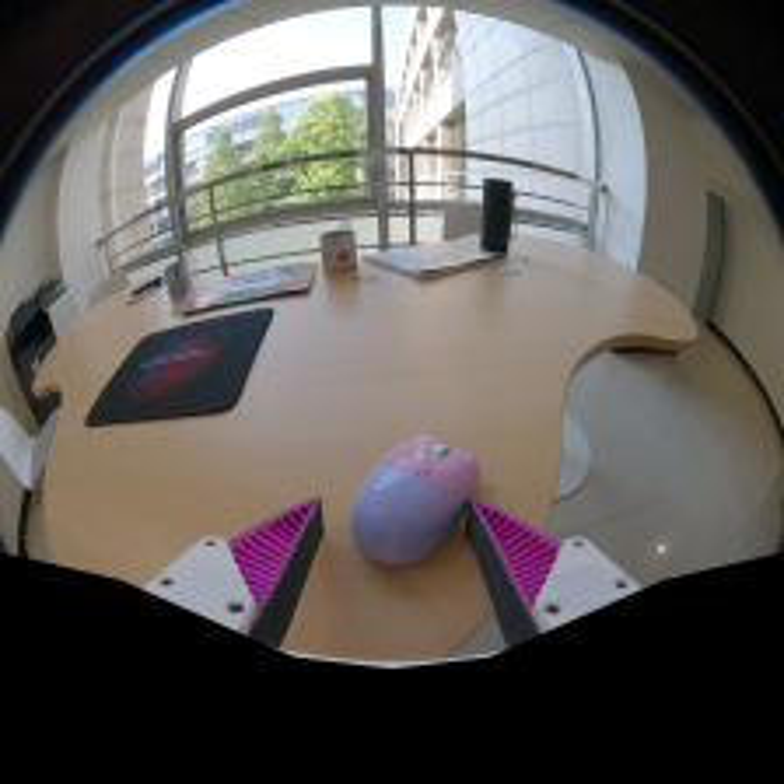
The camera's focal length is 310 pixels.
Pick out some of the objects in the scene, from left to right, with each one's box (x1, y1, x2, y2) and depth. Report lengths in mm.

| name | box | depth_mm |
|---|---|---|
| black mouse pad | [88, 308, 273, 427] | 342 |
| small box | [161, 259, 192, 315] | 581 |
| magazine | [182, 262, 318, 315] | 566 |
| small box | [322, 231, 357, 273] | 544 |
| pink and purple mouse | [354, 434, 480, 564] | 163 |
| magazine | [364, 242, 504, 276] | 634 |
| white chair | [441, 203, 483, 242] | 1318 |
| black cylindrical speaker | [480, 178, 514, 252] | 633 |
| white chair | [556, 413, 592, 500] | 1128 |

